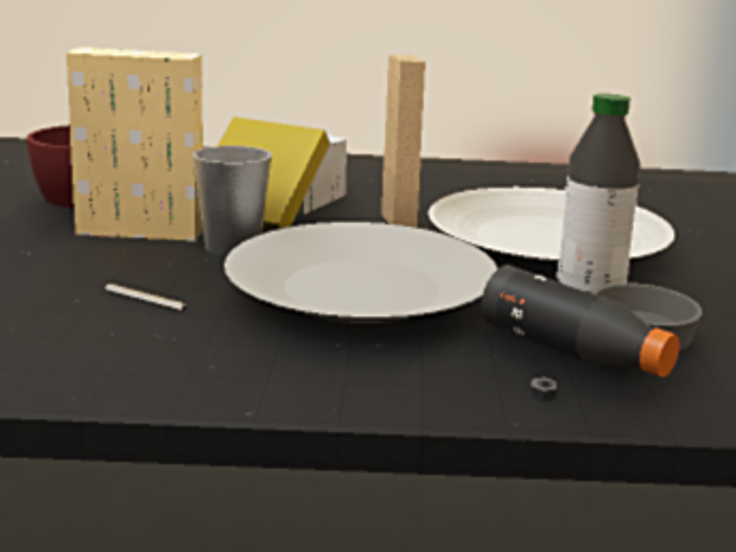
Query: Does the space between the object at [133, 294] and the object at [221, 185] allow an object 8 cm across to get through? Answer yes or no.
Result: yes
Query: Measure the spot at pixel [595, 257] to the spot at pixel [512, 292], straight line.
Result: 10 cm
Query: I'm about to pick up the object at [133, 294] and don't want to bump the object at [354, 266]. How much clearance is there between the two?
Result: 4 cm
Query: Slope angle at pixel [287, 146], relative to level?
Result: 42°
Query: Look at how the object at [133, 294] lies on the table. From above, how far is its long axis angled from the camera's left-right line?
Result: 29°
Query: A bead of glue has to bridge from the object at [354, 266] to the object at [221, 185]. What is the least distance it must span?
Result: 2 cm
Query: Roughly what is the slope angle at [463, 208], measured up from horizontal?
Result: 22°
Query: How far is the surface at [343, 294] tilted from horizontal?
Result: 0°
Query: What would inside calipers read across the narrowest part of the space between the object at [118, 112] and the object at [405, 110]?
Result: 19 cm
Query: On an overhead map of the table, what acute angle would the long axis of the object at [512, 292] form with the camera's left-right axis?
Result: 46°
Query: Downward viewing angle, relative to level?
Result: 21°
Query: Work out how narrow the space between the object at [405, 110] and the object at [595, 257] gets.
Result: 20 cm
